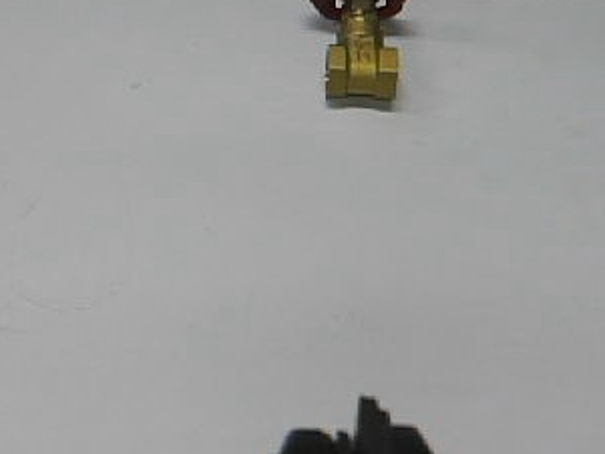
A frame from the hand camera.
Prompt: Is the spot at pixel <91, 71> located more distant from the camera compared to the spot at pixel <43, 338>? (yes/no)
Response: yes

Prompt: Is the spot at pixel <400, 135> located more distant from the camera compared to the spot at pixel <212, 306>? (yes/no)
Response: yes

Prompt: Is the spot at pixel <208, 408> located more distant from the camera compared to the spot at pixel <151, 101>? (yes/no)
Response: no

